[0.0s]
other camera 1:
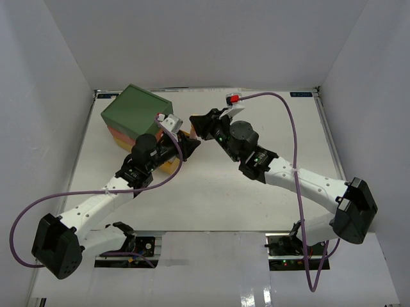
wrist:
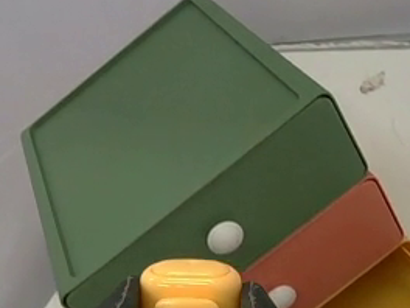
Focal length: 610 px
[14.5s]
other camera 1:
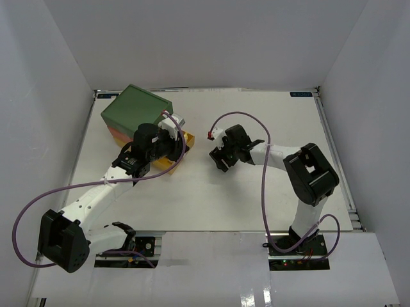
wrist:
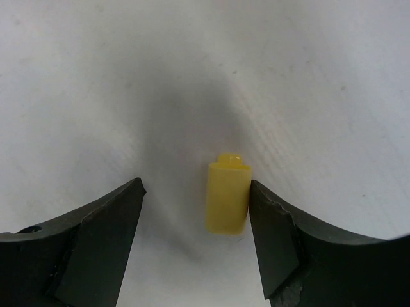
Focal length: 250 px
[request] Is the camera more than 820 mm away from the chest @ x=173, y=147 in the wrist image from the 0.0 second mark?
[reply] no
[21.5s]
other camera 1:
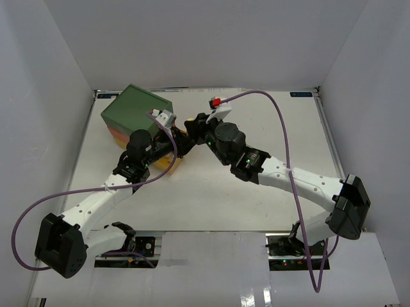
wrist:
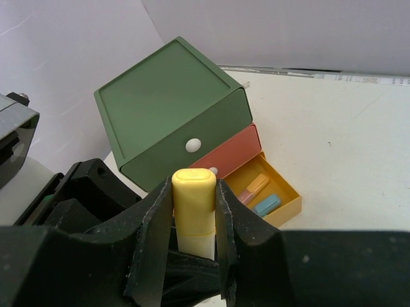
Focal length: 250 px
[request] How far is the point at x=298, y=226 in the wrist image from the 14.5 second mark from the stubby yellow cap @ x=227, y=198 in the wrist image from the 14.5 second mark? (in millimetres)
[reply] 60 mm
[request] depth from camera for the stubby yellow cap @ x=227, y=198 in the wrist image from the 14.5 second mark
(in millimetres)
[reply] 136 mm
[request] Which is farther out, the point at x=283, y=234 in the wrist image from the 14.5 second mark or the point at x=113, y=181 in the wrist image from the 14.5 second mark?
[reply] the point at x=113, y=181 in the wrist image from the 14.5 second mark
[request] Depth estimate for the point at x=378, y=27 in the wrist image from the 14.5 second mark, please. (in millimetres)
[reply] 132 mm
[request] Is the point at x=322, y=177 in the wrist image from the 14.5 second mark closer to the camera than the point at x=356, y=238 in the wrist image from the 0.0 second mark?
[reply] yes
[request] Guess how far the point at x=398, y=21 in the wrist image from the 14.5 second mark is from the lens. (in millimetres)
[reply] 131 mm
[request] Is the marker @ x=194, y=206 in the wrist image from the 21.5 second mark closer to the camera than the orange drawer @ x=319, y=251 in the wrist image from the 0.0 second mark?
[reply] yes
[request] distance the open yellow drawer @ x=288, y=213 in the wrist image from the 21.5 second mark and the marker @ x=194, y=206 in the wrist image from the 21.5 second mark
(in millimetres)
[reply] 296 mm
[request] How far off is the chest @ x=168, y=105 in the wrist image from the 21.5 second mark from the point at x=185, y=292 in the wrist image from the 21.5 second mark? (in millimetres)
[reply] 246 mm
